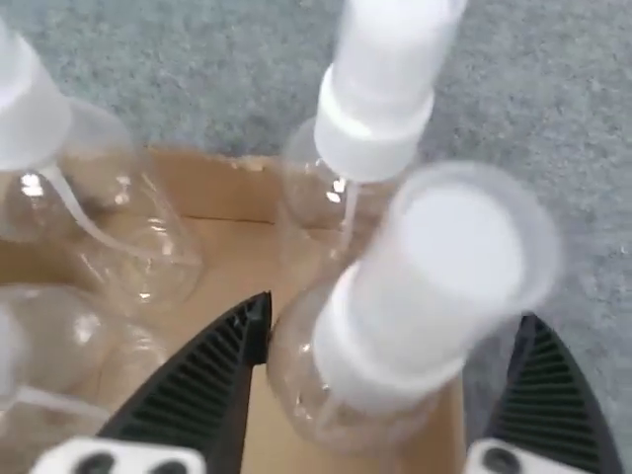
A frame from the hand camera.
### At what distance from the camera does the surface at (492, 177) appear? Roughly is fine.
26 cm

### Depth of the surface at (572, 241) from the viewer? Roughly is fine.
25 cm

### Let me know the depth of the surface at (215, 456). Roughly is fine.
8 cm

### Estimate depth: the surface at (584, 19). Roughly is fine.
32 cm

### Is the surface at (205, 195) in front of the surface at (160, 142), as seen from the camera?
yes

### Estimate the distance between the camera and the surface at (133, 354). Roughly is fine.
21 cm

